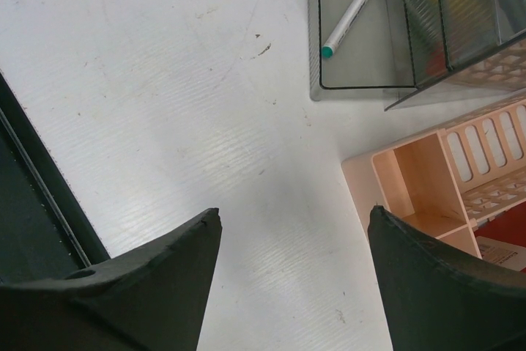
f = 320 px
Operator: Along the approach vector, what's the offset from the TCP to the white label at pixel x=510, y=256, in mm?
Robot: About 44 millimetres.
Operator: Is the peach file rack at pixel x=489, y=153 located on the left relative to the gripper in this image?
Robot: No.
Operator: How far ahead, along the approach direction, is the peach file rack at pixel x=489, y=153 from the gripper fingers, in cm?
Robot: About 17.1 centimetres.
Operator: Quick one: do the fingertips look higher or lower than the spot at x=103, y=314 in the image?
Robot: Higher.
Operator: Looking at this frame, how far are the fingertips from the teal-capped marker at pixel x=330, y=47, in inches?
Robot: About 9.0 inches.
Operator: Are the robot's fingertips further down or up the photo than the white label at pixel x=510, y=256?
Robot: Up.
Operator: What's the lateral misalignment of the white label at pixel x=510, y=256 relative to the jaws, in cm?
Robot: Right: 19.4 centimetres.
